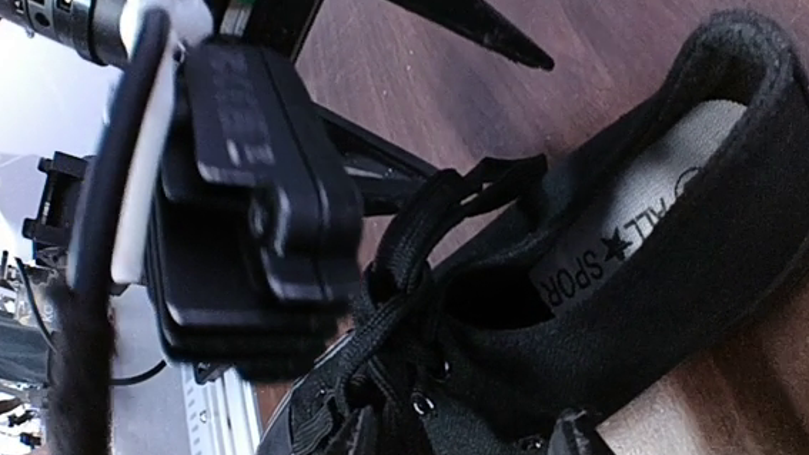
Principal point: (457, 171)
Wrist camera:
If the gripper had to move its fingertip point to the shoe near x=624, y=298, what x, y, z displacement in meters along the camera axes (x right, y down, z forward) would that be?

(0.031, -0.030, -0.004)

